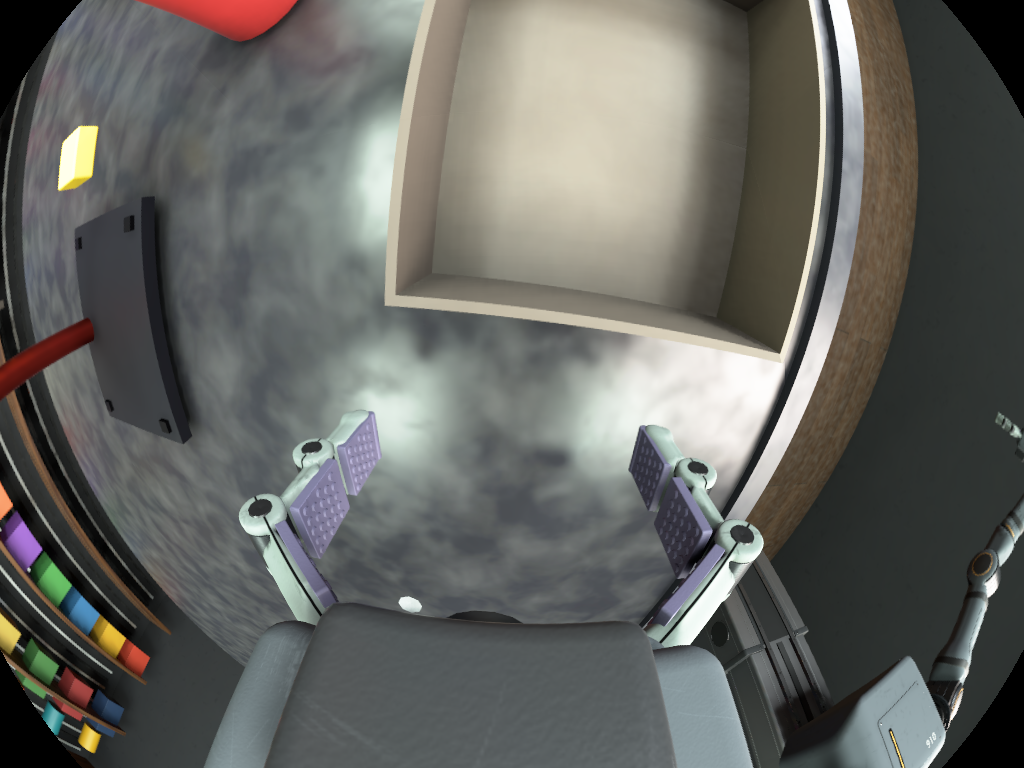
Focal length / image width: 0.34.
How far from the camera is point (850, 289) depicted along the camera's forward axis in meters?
1.003

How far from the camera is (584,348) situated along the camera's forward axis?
17.3 cm

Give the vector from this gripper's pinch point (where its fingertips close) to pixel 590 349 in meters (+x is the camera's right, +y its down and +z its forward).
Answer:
(0.043, -0.041, 0.035)

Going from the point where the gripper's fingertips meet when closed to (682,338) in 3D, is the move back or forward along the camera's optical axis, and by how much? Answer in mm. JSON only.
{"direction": "back", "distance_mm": 45}

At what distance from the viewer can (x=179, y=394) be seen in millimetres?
184

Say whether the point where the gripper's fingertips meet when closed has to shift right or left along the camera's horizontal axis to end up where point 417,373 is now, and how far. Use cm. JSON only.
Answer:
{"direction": "left", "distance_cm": 4.7}

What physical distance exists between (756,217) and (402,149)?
0.130 meters

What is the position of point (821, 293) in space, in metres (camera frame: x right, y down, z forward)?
(0.190, -0.056, 0.148)

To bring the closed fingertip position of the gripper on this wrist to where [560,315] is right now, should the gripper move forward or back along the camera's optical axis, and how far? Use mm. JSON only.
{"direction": "back", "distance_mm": 48}

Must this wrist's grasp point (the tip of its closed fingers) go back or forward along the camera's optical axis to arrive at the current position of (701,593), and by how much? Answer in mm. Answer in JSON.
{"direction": "back", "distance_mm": 78}

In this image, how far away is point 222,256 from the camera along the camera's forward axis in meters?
0.145

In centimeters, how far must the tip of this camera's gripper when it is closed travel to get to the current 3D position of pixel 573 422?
6.6

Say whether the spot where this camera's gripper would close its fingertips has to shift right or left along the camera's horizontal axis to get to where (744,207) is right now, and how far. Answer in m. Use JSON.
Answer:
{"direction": "right", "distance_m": 0.101}

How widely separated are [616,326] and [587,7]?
0.137 m

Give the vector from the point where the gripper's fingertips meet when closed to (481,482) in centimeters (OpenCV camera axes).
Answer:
(-1.6, 3.8, 7.3)

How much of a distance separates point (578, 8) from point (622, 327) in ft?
0.445

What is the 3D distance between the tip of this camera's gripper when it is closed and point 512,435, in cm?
5.8

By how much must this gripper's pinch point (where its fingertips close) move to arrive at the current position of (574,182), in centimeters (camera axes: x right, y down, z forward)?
(2.6, -9.9, -2.4)

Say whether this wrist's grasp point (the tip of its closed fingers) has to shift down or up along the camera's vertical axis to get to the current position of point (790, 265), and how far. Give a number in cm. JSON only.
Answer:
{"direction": "up", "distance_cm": 6.4}

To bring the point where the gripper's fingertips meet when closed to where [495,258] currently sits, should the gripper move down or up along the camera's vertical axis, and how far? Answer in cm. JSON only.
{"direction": "up", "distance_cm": 7.1}
